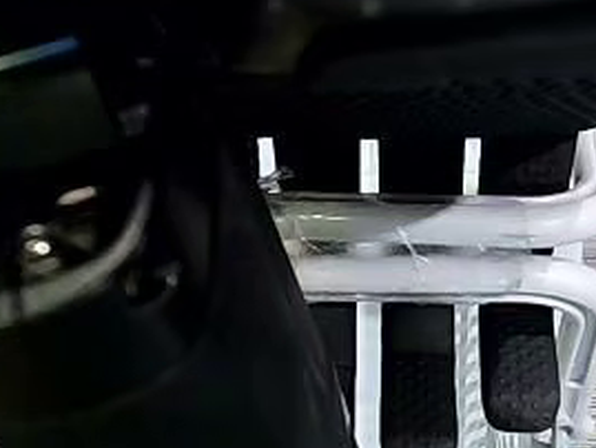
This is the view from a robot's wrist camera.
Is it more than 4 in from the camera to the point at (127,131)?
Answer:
No.
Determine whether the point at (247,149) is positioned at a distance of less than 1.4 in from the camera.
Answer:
No.
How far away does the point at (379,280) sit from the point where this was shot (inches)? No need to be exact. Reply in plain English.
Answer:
Looking through the camera, the point at (379,280) is about 4 in away.
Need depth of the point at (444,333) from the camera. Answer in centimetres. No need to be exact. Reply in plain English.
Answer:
In camera coordinates, the point at (444,333) has a depth of 12 cm.
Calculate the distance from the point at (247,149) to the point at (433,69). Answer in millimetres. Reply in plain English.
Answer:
A straight line from the point at (247,149) to the point at (433,69) would be 21 mm long.
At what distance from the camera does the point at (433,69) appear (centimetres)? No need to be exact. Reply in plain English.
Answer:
The camera is separated from the point at (433,69) by 6 cm.
